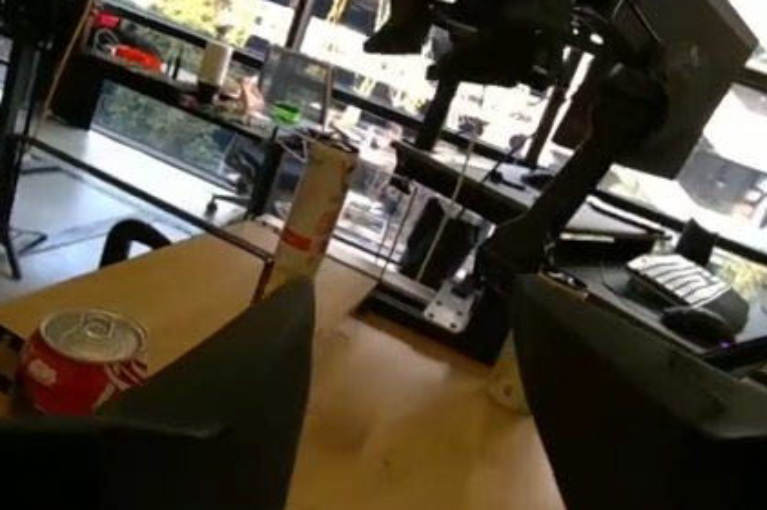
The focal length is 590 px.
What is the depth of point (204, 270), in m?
0.604
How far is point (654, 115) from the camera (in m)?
0.734
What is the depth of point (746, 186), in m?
3.133
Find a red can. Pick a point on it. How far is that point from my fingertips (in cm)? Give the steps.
Where the fingertips would meet: pixel (411, 299), depth ~ 11.0 cm
Red can: pixel (82, 354), depth ~ 29.1 cm
Ahead = object depth - fingertip depth = 29.1 - 11.0 = 18.1 cm
Right of the fingertips ~ -14.6 cm
Down from the fingertips ~ 5.9 cm
Total distance = sqrt(ahead**2 + right**2 + down**2) = sqrt(18.1**2 + (-14.6)**2 + 5.9**2) = 24.0 cm
